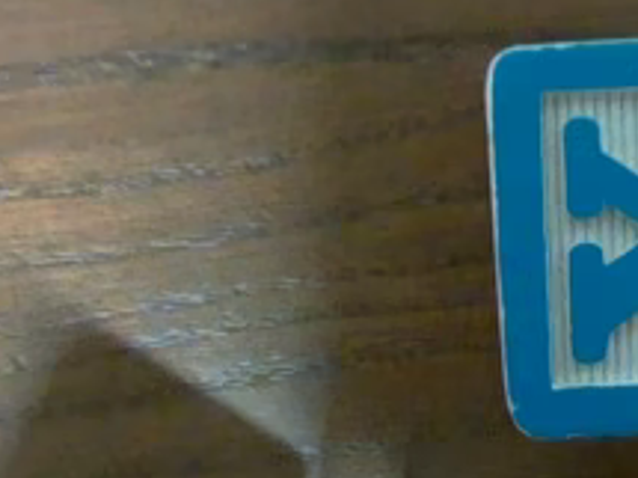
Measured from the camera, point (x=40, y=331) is 4.5 inches away.
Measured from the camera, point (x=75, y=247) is 4.4 inches away.
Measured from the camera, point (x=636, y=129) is 2.7 inches away.
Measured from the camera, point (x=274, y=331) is 4.3 inches away.
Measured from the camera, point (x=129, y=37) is 4.3 inches away.
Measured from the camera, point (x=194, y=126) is 4.3 inches away.
